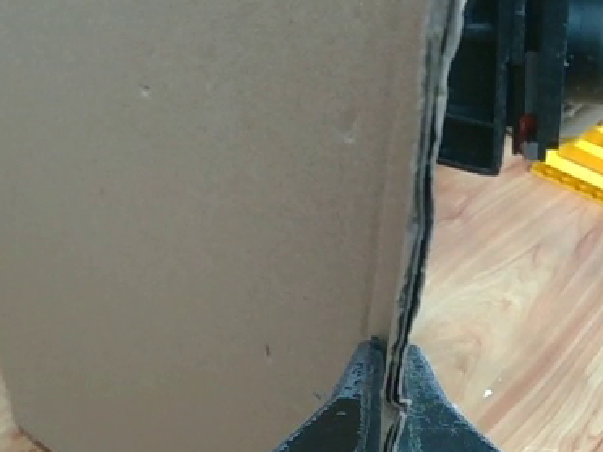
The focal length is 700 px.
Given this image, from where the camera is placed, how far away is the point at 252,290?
0.562ft

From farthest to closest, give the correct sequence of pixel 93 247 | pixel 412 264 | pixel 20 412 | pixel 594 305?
pixel 594 305 → pixel 20 412 → pixel 93 247 → pixel 412 264

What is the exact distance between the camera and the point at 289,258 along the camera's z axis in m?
0.157

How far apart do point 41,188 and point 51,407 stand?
0.402ft

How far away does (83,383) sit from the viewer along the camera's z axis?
264 millimetres

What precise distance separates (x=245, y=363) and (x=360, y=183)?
0.245 feet

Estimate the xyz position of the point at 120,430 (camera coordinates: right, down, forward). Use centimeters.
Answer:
(-6.6, 7.6, 26.5)

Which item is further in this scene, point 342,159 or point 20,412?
point 20,412

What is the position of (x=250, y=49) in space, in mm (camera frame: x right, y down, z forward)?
(-9, -33, 138)

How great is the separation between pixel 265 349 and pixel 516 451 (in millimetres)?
254

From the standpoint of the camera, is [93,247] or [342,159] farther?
[93,247]

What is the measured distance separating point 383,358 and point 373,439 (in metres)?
0.036

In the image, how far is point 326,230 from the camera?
145mm

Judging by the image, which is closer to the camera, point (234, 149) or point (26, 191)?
point (234, 149)

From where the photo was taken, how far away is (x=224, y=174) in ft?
0.521

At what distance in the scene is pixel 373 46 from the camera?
11.8cm

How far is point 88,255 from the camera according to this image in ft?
0.706

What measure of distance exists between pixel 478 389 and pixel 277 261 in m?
0.284

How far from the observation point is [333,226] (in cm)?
14.3

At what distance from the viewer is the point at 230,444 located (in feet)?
0.706

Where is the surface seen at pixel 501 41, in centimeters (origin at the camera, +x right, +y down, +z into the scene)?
(8.0, -7.3, 27.5)

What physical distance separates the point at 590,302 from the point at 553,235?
72 millimetres

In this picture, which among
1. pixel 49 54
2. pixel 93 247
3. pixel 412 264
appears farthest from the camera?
pixel 93 247
